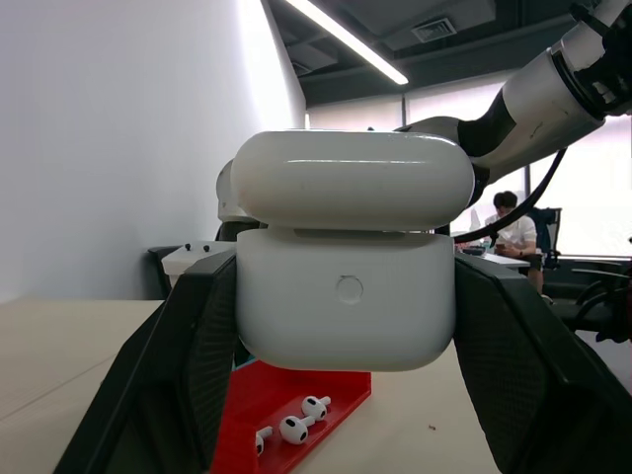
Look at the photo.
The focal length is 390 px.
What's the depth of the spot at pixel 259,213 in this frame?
Around 0.083 metres
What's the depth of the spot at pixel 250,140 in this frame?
Around 0.083 metres
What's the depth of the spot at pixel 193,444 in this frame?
Around 0.065 metres
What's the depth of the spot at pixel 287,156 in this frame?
Around 0.078 metres
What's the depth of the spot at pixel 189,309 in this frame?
Around 0.069 metres
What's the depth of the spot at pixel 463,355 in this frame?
Around 0.086 metres
